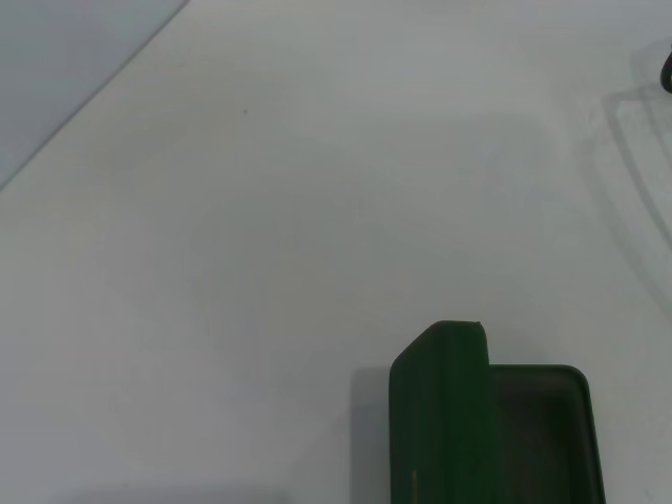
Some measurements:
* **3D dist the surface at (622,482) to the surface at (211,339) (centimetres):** 18.3
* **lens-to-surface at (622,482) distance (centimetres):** 25.8
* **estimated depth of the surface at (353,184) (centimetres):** 32.3
